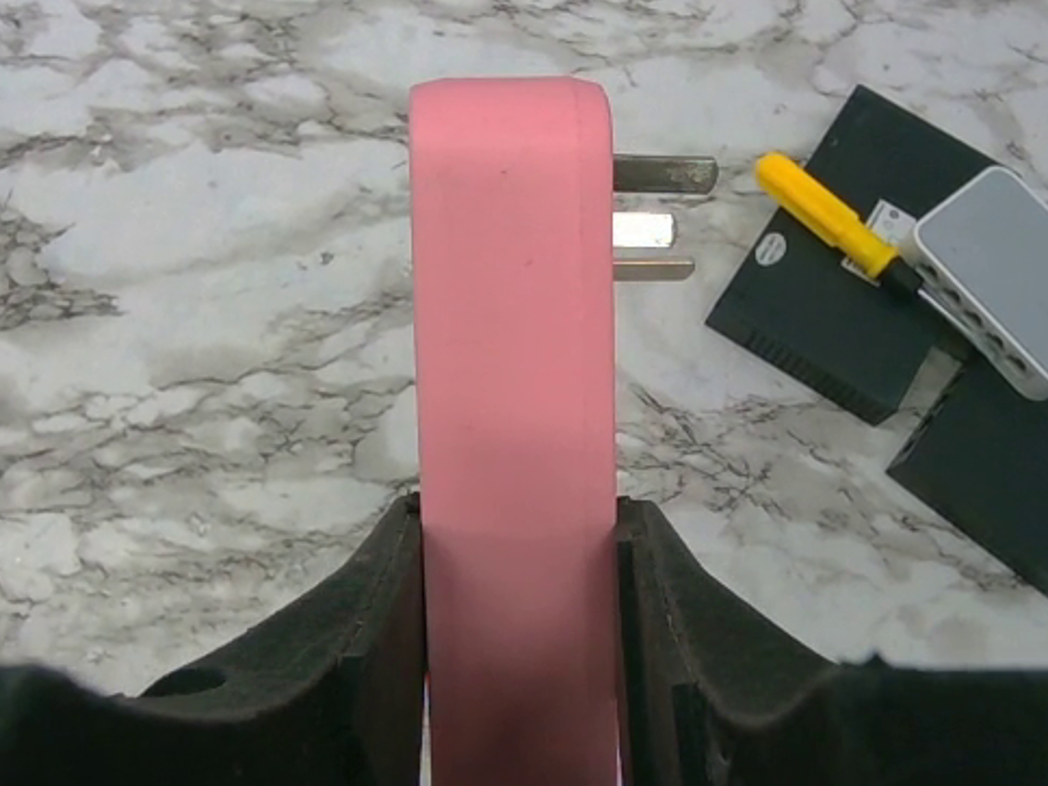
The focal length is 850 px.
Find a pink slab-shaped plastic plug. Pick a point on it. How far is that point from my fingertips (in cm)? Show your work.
Where the fingertips would meet: pixel (542, 520), depth ≈ 14.9 cm
Pink slab-shaped plastic plug: pixel (512, 425), depth ≈ 12.5 cm
Forward = object depth - fingertip depth = 12.5 - 14.9 = -2.4 cm
Right of the fingertips ≈ -0.4 cm
Down from the fingertips ≈ -1.7 cm
Total distance = sqrt(forward^2 + right^2 + down^2) = sqrt((-2.4)^2 + (-0.4)^2 + (-1.7)^2) = 3.0 cm
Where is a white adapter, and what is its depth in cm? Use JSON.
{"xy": [1027, 280], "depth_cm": 40.3}
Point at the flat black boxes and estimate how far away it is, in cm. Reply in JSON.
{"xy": [1046, 457], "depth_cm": 40.1}
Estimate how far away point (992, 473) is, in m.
0.399
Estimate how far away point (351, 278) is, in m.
0.431
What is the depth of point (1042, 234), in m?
0.410
